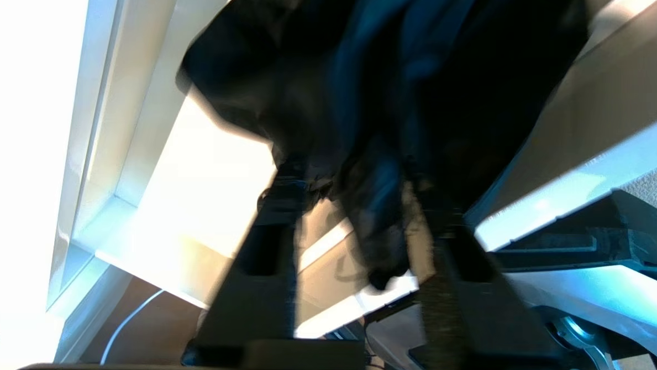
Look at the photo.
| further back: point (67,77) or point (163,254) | Point (163,254) |
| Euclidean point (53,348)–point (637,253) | 0.683 m |
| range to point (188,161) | 0.336 m |
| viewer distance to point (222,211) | 0.378 m |
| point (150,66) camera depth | 0.250 m |
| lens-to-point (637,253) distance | 0.412 m |
